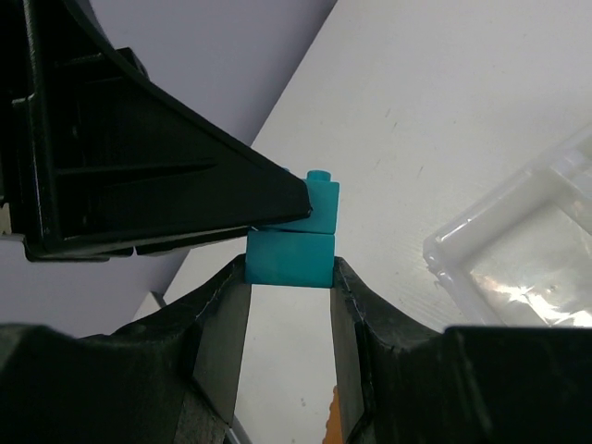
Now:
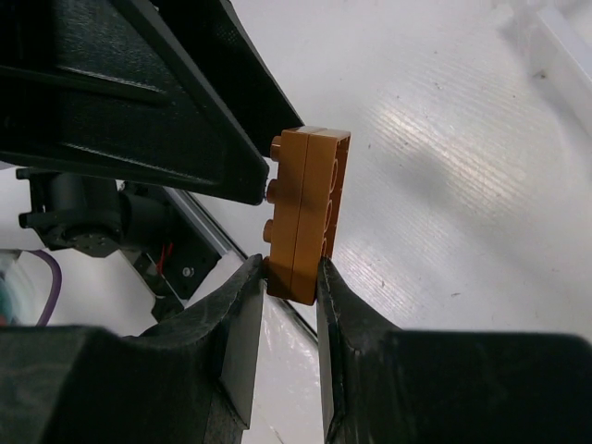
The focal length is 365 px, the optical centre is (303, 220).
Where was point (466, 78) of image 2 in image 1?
[421, 296]
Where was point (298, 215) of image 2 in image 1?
moved
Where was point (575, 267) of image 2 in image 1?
out of view
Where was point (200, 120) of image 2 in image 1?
moved
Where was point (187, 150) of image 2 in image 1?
moved
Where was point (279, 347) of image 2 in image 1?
out of view
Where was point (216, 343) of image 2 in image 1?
on the gripper
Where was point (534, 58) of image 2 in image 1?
[470, 281]
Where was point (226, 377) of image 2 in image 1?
on the gripper
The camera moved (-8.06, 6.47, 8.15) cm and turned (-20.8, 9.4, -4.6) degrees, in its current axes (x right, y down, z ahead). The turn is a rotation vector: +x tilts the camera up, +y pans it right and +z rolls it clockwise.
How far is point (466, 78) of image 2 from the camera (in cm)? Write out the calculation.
In image 1: (421, 296)
Lens distortion: small
With the camera's turn undone = (421, 296) rotated by (20.8, -9.4, 4.6) degrees = (355, 168)
Shift in x = 355 - 466 = -111 px
Pixels from centre = 355 - 303 = 52 px
Depth = (focal length * move right - pixels from centre * move ahead) / shift = (365 * (-8.06) - 52 * 8.15) / (-111) = (-2941.9 - 423.8) / (-111) = -3365.7 / (-111) = 30.3 cm
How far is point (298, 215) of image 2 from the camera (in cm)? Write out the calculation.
In image 1: it moved, so can't triangulate
Estimated depth ~ 13.2 cm
